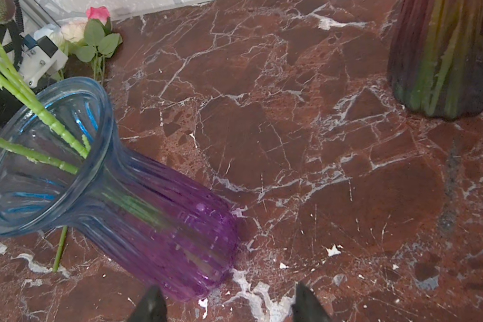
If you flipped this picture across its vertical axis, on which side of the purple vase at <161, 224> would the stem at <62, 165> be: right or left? right
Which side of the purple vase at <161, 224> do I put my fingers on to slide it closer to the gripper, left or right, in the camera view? left
